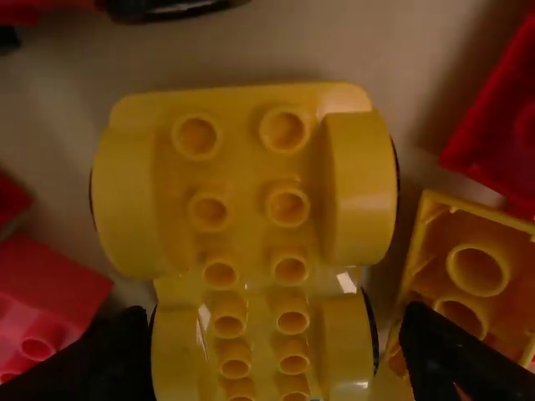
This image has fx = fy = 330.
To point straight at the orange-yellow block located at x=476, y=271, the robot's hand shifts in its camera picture up.
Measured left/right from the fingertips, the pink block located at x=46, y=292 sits 64 mm to the left.
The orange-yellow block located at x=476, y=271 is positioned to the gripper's right.
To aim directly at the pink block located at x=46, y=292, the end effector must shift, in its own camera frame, up.
